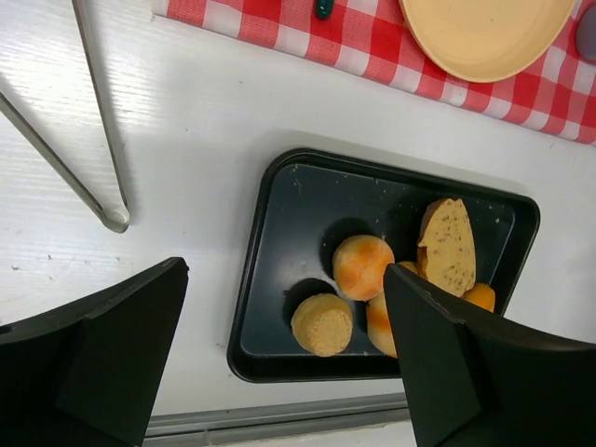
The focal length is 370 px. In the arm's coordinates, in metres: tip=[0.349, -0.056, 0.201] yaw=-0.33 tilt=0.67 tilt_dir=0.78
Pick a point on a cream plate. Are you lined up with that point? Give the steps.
Cream plate: pixel (482, 41)
Spot straight below the gripper: (221, 186)
Error right in the picture ≈ 0.250 m
Error up in the picture ≈ 0.130 m
Picture right, in the arm's axes = (cos(yaw), sin(yaw)) = (cos(-0.33), sin(-0.33)) = (0.946, -0.324)
Picture up, in the arm's axes = (-sin(yaw), cos(yaw)) = (0.324, 0.946)
Move = error right * picture right + error up * picture up = 0.250 * (0.946, -0.324) + 0.130 * (0.324, 0.946) = (0.279, 0.042) m
Goal = tip + move = (0.349, -0.056) + (0.279, 0.042) = (0.628, -0.014) m
Length of the move = sqrt(0.279^2 + 0.042^2) = 0.282 m
Lined up (within 0.02 m)? 0.282 >= 0.02, so no
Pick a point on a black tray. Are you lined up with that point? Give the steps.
Black tray: pixel (321, 199)
Spot straight below the gripper: (221, 186)
Error right in the picture ≈ 0.095 m
Error up in the picture ≈ -0.017 m
Picture right, in the arm's axes = (cos(yaw), sin(yaw)) = (cos(-0.33), sin(-0.33)) = (0.946, -0.324)
Picture up, in the arm's axes = (-sin(yaw), cos(yaw)) = (0.324, 0.946)
Move = error right * picture right + error up * picture up = 0.095 * (0.946, -0.324) + (-0.017) * (0.324, 0.946) = (0.084, -0.047) m
Goal = tip + move = (0.349, -0.056) + (0.084, -0.047) = (0.433, -0.103) m
Length of the move = sqrt(0.084^2 + (-0.047)^2) = 0.096 m
Lined up (within 0.02 m)? 0.096 >= 0.02, so no
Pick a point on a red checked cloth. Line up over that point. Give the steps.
Red checked cloth: pixel (365, 41)
Spot straight below the gripper: (221, 186)
Error right in the picture ≈ 0.125 m
Error up in the picture ≈ 0.121 m
Picture right, in the arm's axes = (cos(yaw), sin(yaw)) = (cos(-0.33), sin(-0.33)) = (0.946, -0.324)
Picture up, in the arm's axes = (-sin(yaw), cos(yaw)) = (0.324, 0.946)
Move = error right * picture right + error up * picture up = 0.125 * (0.946, -0.324) + 0.121 * (0.324, 0.946) = (0.157, 0.074) m
Goal = tip + move = (0.349, -0.056) + (0.157, 0.074) = (0.506, 0.018) m
Length of the move = sqrt(0.157^2 + 0.074^2) = 0.174 m
Lined up already (within 0.02 m)? 0.174 >= 0.02, so no
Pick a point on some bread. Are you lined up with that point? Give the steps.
Bread: pixel (321, 320)
Spot straight below the gripper: (221, 186)
Error right in the picture ≈ 0.085 m
Error up in the picture ≈ -0.131 m
Picture right, in the arm's axes = (cos(yaw), sin(yaw)) = (cos(-0.33), sin(-0.33)) = (0.946, -0.324)
Picture up, in the arm's axes = (-sin(yaw), cos(yaw)) = (0.324, 0.946)
Move = error right * picture right + error up * picture up = 0.085 * (0.946, -0.324) + (-0.131) * (0.324, 0.946) = (0.038, -0.151) m
Goal = tip + move = (0.349, -0.056) + (0.038, -0.151) = (0.387, -0.207) m
Length of the move = sqrt(0.038^2 + (-0.151)^2) = 0.156 m
Lined up (within 0.02 m)? 0.156 >= 0.02, so no
